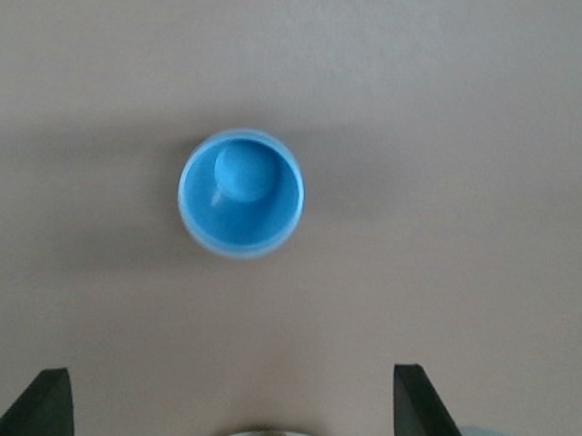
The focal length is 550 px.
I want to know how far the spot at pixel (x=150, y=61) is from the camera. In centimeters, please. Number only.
43.1
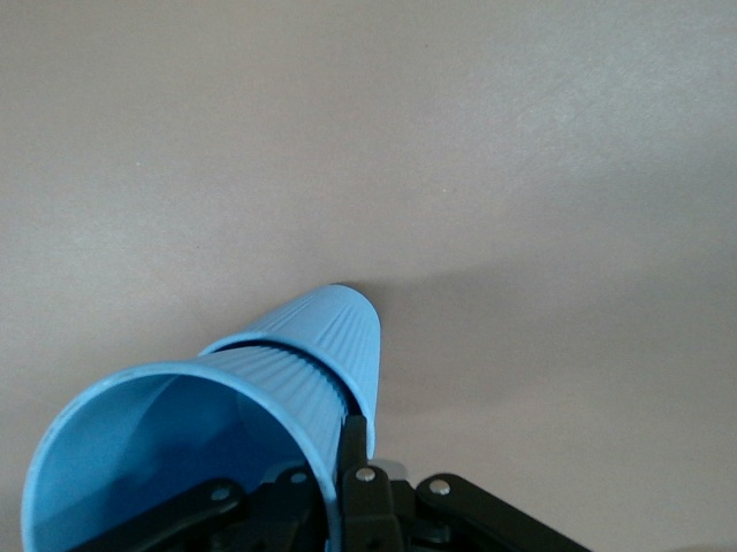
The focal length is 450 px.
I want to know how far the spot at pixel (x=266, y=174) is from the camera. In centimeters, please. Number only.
26.9
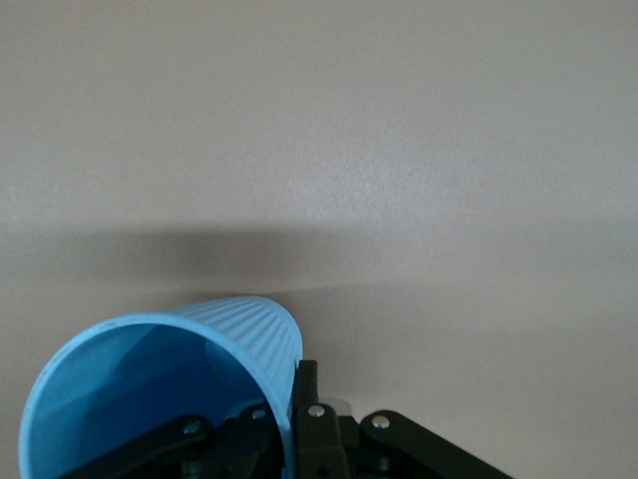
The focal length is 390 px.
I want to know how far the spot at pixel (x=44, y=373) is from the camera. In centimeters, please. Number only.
12.0
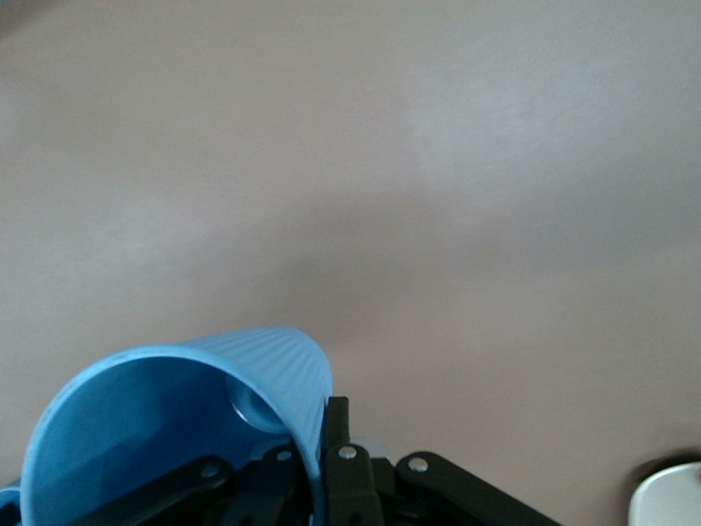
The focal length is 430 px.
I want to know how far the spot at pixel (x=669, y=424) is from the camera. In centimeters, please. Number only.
40.0
